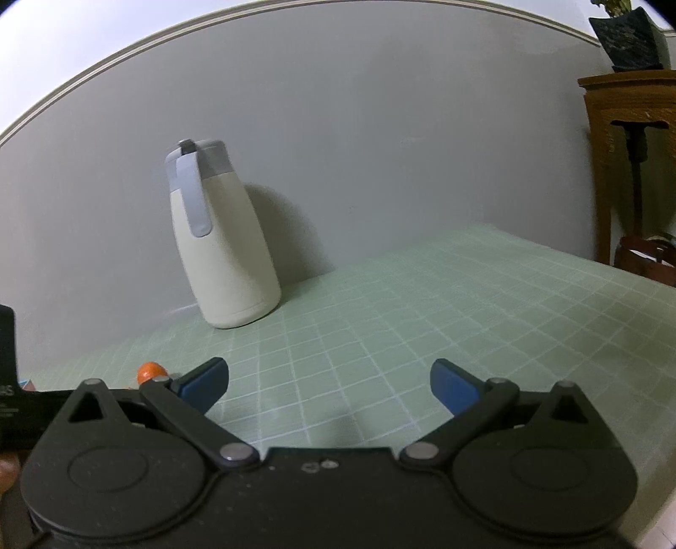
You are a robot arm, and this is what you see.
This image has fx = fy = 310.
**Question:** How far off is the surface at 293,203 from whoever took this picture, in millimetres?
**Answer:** 535 mm

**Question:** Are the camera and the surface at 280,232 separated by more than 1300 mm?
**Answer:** no

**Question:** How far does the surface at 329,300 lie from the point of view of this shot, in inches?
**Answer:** 17.8 in

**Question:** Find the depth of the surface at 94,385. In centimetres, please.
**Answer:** 7.5 cm

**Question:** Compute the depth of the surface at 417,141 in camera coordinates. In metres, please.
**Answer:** 0.538 m

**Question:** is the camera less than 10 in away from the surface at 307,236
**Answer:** no

